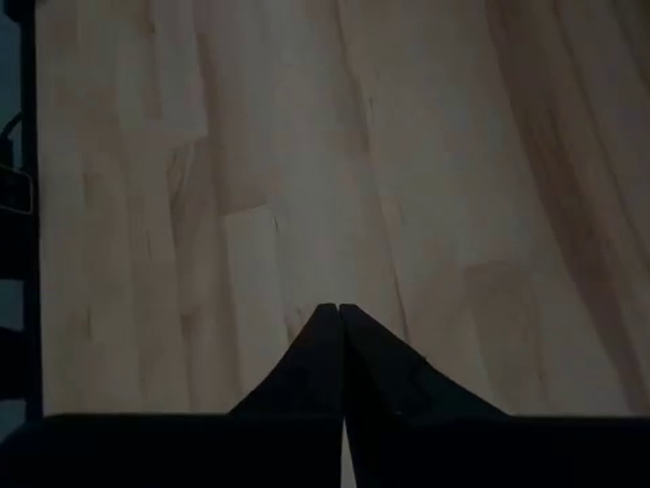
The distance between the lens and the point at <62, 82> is 44.9 centimetres.
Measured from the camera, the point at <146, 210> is 39.6 centimetres away.
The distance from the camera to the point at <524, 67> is 34.8 centimetres.
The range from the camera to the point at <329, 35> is 38.9 centimetres.
